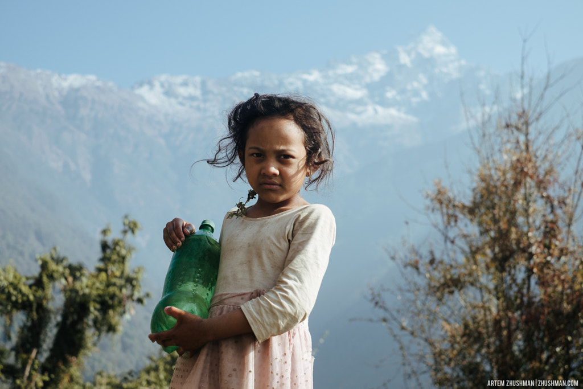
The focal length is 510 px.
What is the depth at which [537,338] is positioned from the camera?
5.35 m

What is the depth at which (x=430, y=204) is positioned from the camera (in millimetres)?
7754

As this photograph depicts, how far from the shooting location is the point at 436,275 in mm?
7297

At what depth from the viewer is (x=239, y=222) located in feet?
5.48

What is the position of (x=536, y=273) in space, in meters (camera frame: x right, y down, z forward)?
(2.57, 0.83, 5.40)

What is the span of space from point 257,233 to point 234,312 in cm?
29

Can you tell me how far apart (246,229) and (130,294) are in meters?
15.7

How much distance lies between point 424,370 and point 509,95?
384 centimetres

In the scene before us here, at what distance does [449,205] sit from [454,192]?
0.30 meters

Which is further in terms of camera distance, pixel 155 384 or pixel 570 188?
pixel 155 384

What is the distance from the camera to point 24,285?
14.9m

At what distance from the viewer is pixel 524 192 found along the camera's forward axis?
5.91m

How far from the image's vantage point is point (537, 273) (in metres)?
5.38

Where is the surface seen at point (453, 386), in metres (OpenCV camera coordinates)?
(2.04, 2.42, 6.48)

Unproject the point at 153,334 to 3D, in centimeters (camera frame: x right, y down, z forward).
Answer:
(-36, 37, 135)

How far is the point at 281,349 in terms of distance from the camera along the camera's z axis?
143cm

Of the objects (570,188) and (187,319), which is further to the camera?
(570,188)

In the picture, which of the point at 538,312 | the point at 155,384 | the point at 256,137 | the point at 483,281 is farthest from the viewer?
the point at 155,384

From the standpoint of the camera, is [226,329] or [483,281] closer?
[226,329]

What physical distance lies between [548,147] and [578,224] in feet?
9.17

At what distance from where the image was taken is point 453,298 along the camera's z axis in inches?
289

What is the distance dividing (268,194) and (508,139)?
5414 millimetres

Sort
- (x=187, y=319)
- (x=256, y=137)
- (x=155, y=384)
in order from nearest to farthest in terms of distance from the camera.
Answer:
(x=187, y=319), (x=256, y=137), (x=155, y=384)
